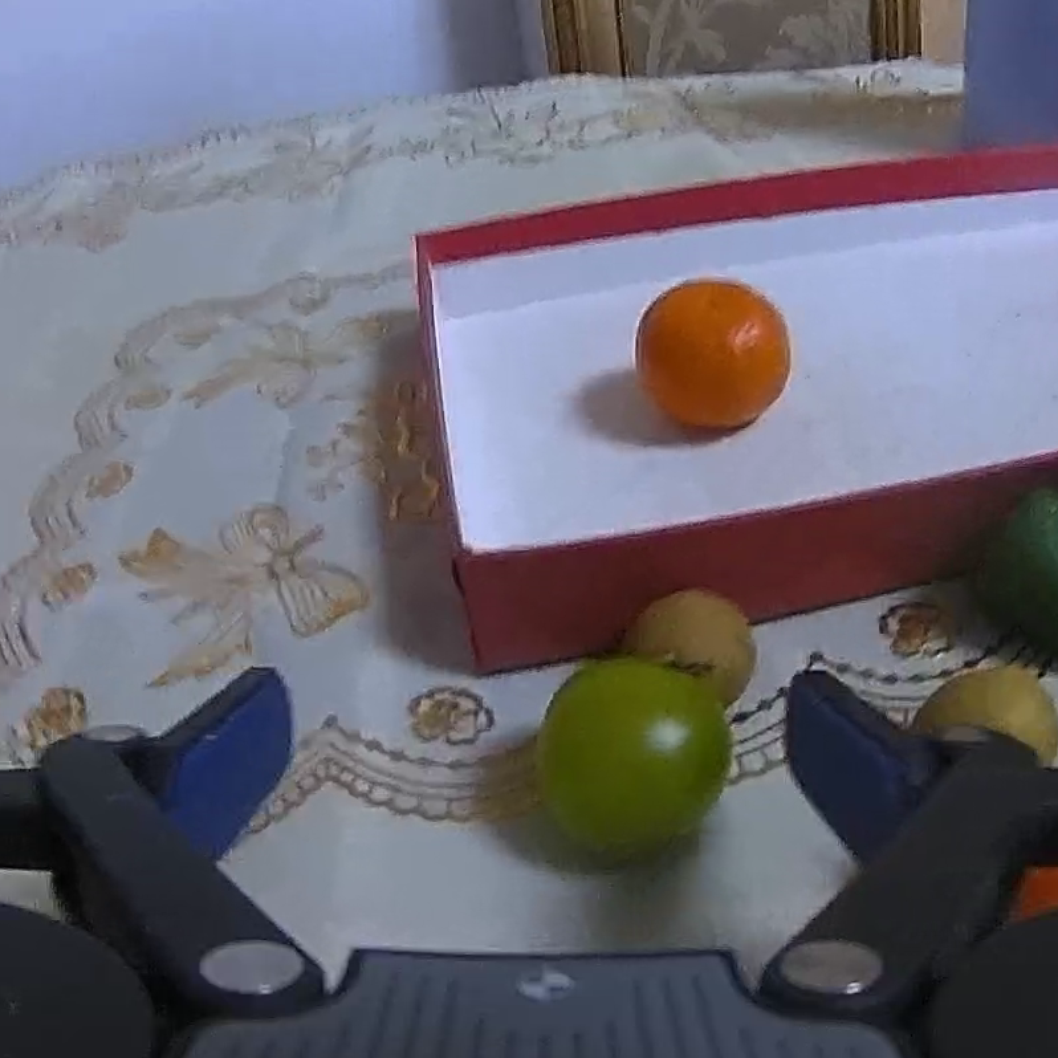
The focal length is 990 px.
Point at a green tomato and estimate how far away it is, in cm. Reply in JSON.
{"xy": [634, 744], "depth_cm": 15.8}
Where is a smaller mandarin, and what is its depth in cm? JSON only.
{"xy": [715, 349], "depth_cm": 26.3}
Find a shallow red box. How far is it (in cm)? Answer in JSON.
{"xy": [972, 362], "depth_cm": 29.4}
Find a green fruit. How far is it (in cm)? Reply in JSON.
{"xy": [1053, 577], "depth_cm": 18.6}
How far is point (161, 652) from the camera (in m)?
0.23
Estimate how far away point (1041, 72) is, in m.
0.41
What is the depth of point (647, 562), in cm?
19.9
